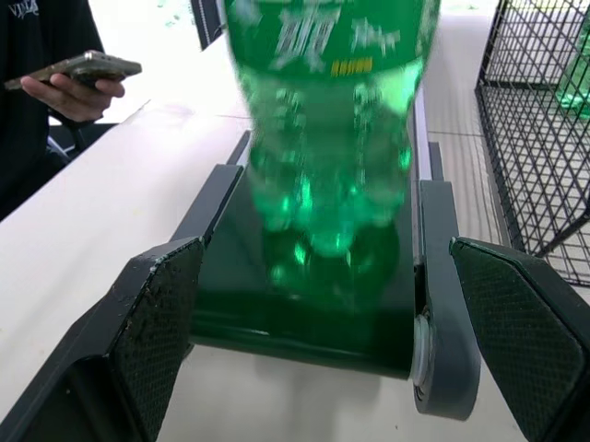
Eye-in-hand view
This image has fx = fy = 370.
depth to the surface at (134, 302): 6.4cm
the phone range from camera: 47.0cm
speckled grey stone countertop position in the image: Speckled grey stone countertop not found
